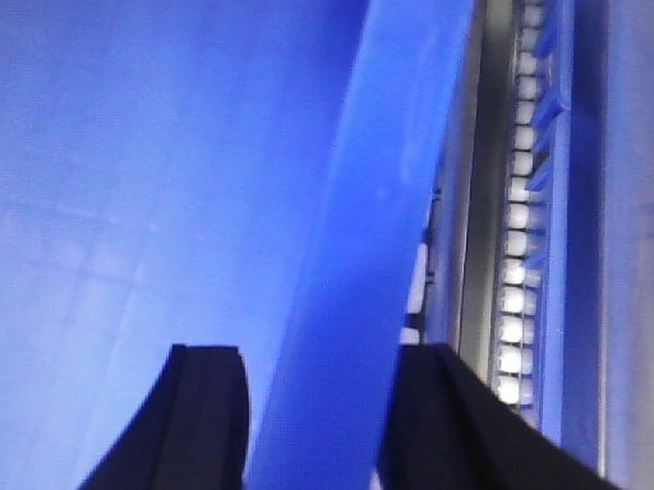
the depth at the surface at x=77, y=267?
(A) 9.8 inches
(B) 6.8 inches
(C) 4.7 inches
A
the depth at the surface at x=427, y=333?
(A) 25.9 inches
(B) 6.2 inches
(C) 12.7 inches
C
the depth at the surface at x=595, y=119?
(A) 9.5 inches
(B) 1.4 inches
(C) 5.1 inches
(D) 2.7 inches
A
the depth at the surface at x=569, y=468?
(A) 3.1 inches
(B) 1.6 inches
A
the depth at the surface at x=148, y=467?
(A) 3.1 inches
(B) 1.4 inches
A
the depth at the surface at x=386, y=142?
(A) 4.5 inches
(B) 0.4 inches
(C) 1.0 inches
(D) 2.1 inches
A
